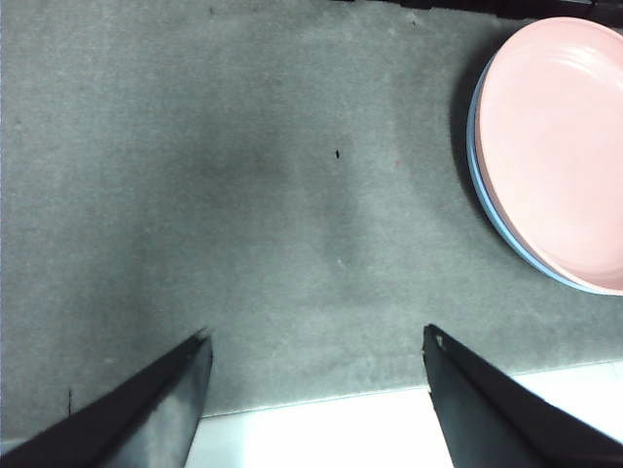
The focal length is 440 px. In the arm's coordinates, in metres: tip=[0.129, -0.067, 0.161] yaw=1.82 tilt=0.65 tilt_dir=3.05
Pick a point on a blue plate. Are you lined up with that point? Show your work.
Blue plate: pixel (481, 190)
Where the gripper would land if it went straight down: (260, 344)
Error right in the picture ≈ 0.139 m
Error up in the picture ≈ 0.097 m
Picture right, in the arm's axes = (cos(yaw), sin(yaw)) = (cos(1.82), sin(1.82)) = (-0.247, 0.969)
Picture up, in the arm's axes = (-sin(yaw), cos(yaw)) = (-0.969, -0.247)
Move = error right × picture right + error up × picture up = 0.139 × (-0.247, 0.969) + 0.097 × (-0.969, -0.247) = (-0.128, 0.111) m
New position = tip + move = (0.129, -0.067) + (-0.128, 0.111) = (0.001, 0.044) m
Length of the move = √((-0.128)² + 0.111²) = 0.169 m
Lined up (within 0.02 m)? 0.169 ≥ 0.02, so no
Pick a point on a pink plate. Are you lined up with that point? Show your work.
Pink plate: pixel (550, 106)
Where the gripper would land if it went straight down: (260, 344)
Error right in the picture ≈ 0.212 m
Error up in the picture ≈ 0.172 m
Picture right, in the arm's axes = (cos(yaw), sin(yaw)) = (cos(1.82), sin(1.82)) = (-0.247, 0.969)
Picture up, in the arm's axes = (-sin(yaw), cos(yaw)) = (-0.969, -0.247)
Move = error right × picture right + error up × picture up = 0.212 × (-0.247, 0.969) + 0.172 × (-0.969, -0.247) = (-0.219, 0.163) m
New position = tip + move = (0.129, -0.067) + (-0.219, 0.163) = (-0.090, 0.096) m
Length of the move = √((-0.219)² + 0.163²) = 0.273 m
Lined up (within 0.02 m)? 0.273 ≥ 0.02, so no
